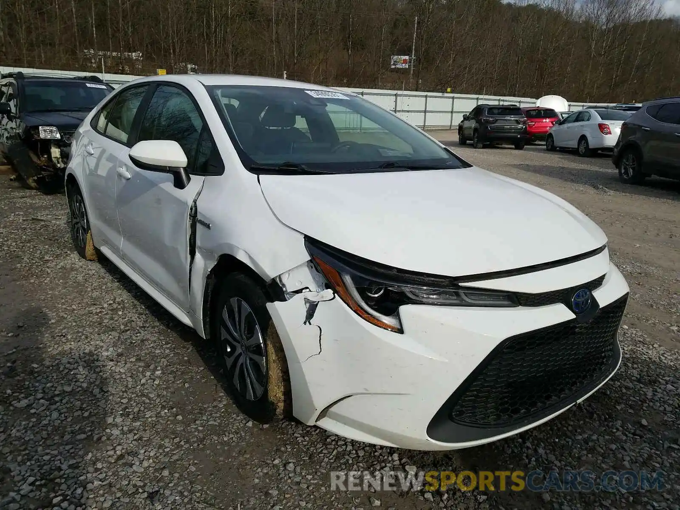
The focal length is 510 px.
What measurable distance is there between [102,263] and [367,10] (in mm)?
43701

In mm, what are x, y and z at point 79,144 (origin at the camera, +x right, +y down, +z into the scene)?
(-2300, -977, 4457)

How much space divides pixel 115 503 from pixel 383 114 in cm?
291

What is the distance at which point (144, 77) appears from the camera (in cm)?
382

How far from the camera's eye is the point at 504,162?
14344mm

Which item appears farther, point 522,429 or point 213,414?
point 213,414

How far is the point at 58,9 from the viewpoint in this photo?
25531 mm

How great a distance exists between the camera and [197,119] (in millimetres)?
2889

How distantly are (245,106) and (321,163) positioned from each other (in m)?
0.64

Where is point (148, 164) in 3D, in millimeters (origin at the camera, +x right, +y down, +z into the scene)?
(-1024, -482, 2695)

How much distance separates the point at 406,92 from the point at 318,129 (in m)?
28.2

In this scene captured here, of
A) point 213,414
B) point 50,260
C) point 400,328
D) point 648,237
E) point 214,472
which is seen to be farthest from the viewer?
point 648,237

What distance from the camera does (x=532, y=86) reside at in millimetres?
52625

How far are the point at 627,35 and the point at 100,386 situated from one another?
63032 mm

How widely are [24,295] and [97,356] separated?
1381mm

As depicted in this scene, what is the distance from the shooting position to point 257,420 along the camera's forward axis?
2.42 metres

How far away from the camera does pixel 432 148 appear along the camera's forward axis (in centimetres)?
339

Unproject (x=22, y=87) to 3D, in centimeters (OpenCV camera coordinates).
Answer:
(-516, -272, 821)

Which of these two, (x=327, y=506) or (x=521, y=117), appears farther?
(x=521, y=117)

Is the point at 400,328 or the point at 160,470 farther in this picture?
the point at 160,470

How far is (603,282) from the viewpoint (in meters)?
2.27

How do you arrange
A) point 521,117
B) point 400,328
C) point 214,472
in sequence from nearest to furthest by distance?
point 400,328, point 214,472, point 521,117

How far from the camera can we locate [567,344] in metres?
2.06
